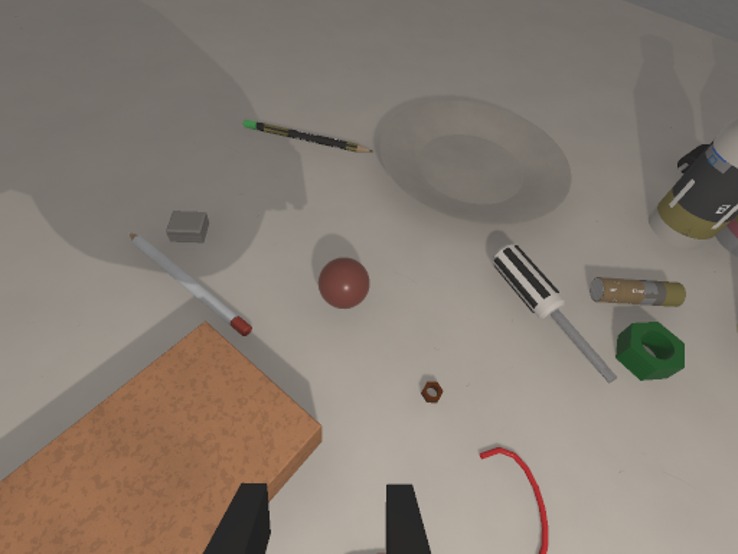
Query: what is distance of the block at 188,227 to the camera
No need to be exact. Don't use digits.
Result: thirty-five centimetres
Query: Along the approach direction, how far is the surface at 513,205 past the fingertips? No need to be exact. Don't use digits.
Result: thirty-three centimetres
Query: wrist view, fingers at the block at 188,227, up or down?
Result: up
Query: In image terms, is the screwdriver at 542,297 left of the end effector?
Result: nope
Query: To line the hand up with the surface at 382,168, how far left or right, and how far up or down? No need to be exact. Don't use digits.
Result: right two centimetres, then up seven centimetres
Query: Relative to the gripper, is the nut at 434,387 on the left?
Result: nope
